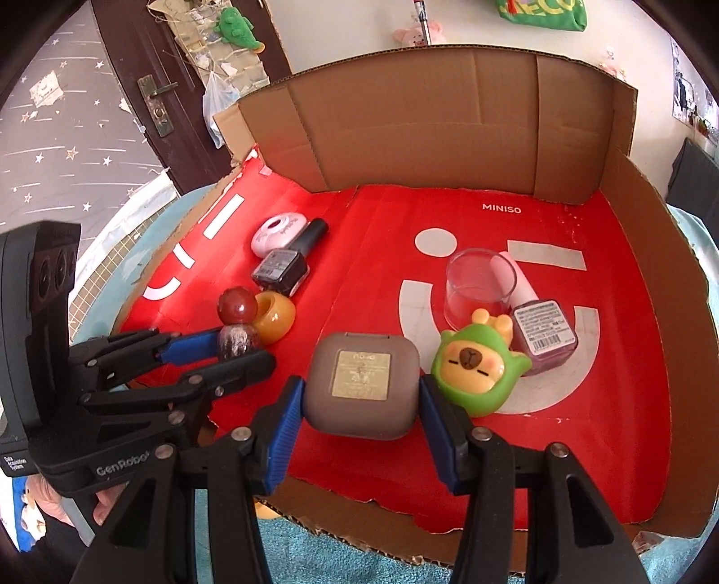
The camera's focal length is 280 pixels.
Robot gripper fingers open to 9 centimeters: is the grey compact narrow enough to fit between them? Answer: Yes
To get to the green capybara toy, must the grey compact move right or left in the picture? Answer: right
